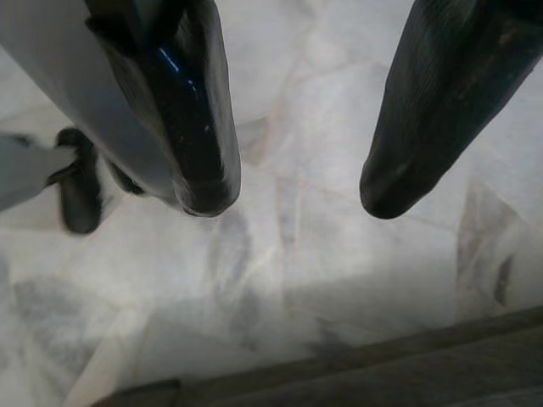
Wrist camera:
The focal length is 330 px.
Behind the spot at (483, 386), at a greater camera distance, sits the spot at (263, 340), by 318 mm.
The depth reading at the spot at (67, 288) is 594 mm.
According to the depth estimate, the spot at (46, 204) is 597 mm from the camera.
